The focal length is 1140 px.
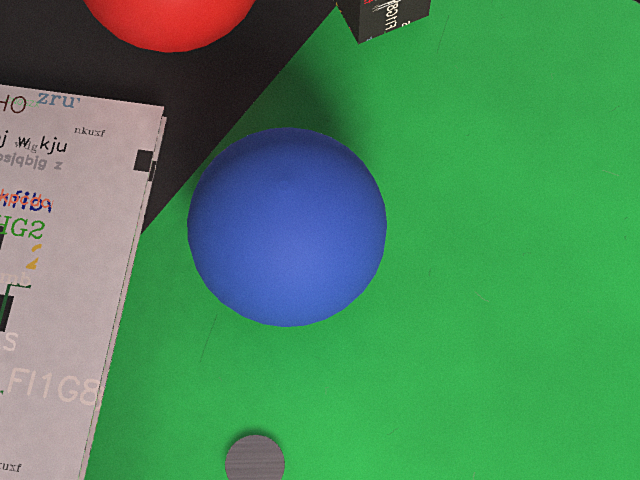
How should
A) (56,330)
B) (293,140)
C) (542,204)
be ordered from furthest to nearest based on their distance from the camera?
1. (542,204)
2. (56,330)
3. (293,140)

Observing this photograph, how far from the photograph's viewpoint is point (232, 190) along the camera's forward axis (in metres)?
0.356

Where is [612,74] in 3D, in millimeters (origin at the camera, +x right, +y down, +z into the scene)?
(113, -64, 442)

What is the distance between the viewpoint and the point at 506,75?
1.450 ft

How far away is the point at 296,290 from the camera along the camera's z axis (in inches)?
14.03

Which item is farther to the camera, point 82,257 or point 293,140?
point 82,257

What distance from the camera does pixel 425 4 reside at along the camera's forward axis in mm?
442

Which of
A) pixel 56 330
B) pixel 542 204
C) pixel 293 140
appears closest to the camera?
pixel 293 140

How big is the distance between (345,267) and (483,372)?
0.241 feet

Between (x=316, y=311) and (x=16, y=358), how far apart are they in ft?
0.351

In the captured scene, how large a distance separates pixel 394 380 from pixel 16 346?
131mm

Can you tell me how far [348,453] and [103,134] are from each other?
0.147m

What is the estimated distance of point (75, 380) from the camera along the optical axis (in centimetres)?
38.8

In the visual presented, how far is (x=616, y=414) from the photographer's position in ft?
1.288

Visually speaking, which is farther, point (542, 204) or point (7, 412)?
point (542, 204)

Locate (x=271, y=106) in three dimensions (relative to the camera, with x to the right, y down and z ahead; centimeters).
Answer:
(-1.9, -5.1, 43.8)

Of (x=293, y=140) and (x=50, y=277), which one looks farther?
(x=50, y=277)

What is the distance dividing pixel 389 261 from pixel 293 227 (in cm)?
7.3

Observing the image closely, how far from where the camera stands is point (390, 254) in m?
0.415

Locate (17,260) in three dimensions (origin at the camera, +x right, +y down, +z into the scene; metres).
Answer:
(-0.107, 0.007, 0.404)

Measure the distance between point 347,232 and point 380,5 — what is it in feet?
0.369

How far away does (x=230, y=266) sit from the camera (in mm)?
357

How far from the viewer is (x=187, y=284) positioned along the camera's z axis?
1.348 ft
